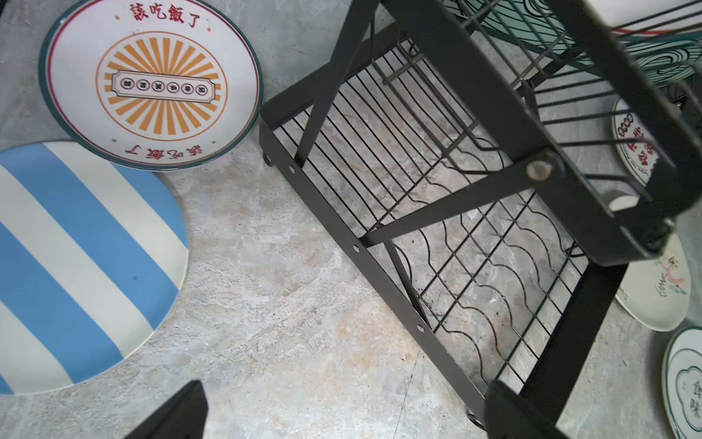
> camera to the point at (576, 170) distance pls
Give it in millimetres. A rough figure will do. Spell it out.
one hundred nine millimetres
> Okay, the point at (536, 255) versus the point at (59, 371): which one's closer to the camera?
the point at (59, 371)
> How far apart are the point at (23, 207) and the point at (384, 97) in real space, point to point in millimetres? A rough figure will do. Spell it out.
three hundred ninety-six millimetres
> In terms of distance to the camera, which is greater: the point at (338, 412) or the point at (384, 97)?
the point at (384, 97)
